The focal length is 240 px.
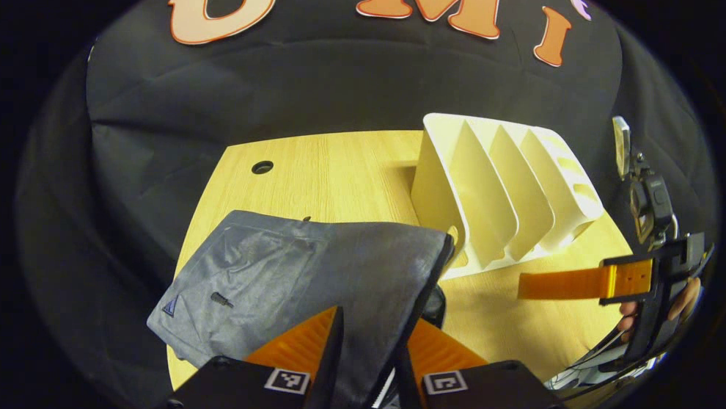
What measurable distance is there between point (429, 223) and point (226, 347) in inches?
15.09

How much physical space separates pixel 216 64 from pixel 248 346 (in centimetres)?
65.3

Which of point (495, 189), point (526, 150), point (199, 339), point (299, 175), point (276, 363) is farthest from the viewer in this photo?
point (299, 175)

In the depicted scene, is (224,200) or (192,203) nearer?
(224,200)

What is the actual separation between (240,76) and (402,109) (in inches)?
17.77

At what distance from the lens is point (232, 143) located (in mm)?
616

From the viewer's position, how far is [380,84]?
53.7 centimetres

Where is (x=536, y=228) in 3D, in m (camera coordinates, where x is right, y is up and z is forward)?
(0.302, -0.043, 0.326)

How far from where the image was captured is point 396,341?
100mm

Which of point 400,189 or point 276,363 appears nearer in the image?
point 276,363

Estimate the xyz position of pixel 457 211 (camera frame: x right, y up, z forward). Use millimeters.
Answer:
(119, -9, 277)

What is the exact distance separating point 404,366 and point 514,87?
2.721 feet

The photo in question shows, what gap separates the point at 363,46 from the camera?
0.44 metres

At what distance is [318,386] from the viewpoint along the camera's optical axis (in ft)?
0.19

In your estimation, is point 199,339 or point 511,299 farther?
point 511,299

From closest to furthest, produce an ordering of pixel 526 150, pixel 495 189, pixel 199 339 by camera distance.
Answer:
pixel 199 339 < pixel 495 189 < pixel 526 150

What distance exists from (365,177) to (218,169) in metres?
0.42

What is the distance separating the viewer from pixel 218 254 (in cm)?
32.4

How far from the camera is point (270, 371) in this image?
6.1cm

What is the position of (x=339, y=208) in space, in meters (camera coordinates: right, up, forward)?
(-0.046, -0.008, 0.466)

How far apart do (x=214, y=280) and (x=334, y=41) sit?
1.938ft

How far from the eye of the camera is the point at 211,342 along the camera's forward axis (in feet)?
0.69

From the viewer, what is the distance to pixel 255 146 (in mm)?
638
